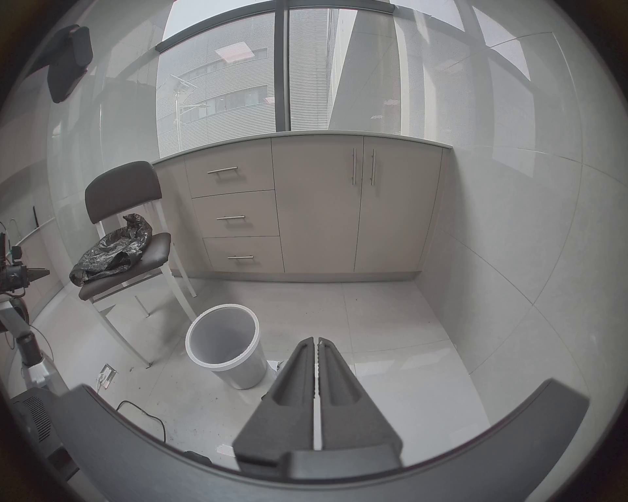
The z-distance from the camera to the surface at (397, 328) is 69.6 centimeters.
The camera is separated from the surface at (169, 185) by 68.5 centimeters.
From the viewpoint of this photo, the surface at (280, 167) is 65.9 centimeters away.
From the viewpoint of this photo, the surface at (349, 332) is 70.1 centimeters away.
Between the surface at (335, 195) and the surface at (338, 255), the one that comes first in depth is the surface at (335, 195).
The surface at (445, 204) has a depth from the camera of 65.8 centimeters.
